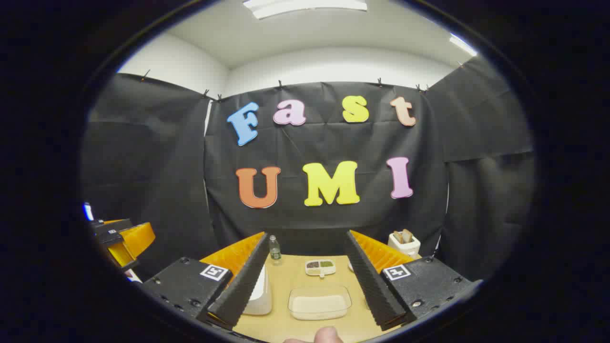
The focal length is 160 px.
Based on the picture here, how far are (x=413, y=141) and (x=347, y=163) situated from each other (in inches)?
22.46

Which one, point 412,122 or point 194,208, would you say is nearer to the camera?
point 194,208

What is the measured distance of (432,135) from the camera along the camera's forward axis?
34.74 inches

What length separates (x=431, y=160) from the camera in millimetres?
874

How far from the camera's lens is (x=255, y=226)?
95.3 cm

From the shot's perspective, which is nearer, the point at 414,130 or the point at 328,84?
the point at 414,130

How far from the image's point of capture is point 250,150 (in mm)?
1023

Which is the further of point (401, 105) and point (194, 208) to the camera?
point (401, 105)

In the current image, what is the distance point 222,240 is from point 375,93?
5.993ft

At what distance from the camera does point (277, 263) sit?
27.92 inches

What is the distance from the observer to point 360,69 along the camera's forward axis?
1.314 metres

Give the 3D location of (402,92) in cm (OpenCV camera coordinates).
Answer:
(86.8, -83.5, 97.6)

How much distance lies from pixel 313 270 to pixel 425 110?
158.8 centimetres

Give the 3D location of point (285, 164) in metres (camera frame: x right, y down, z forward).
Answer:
(-0.136, -0.070, 1.003)

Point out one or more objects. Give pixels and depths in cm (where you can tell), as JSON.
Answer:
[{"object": "cooker", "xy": [260, 295]}, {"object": "white toaster", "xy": [403, 243], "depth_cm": 61.8}]

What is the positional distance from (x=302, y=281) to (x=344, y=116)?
3.907 feet

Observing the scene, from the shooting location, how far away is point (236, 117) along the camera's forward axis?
985 millimetres

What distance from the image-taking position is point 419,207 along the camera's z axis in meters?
0.859
